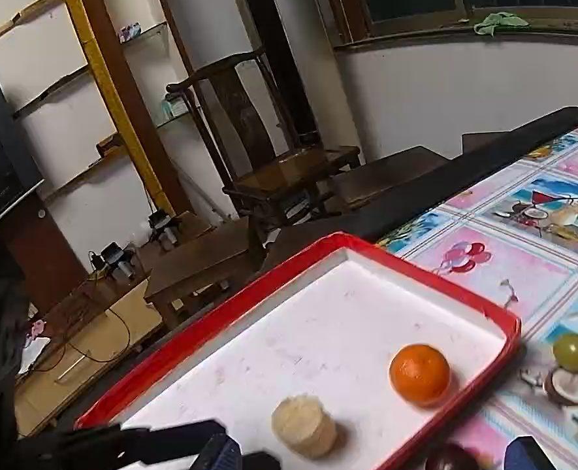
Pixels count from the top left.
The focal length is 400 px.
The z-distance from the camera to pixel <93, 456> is 17 cm.
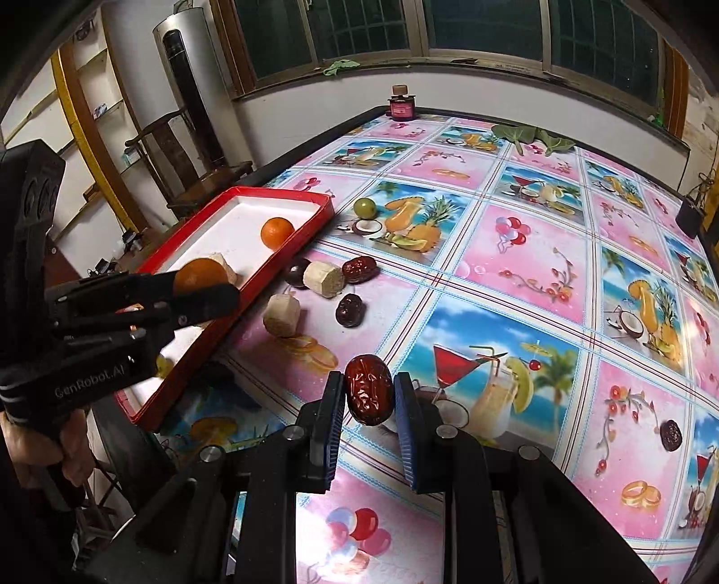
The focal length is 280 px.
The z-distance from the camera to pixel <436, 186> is 32 cm.
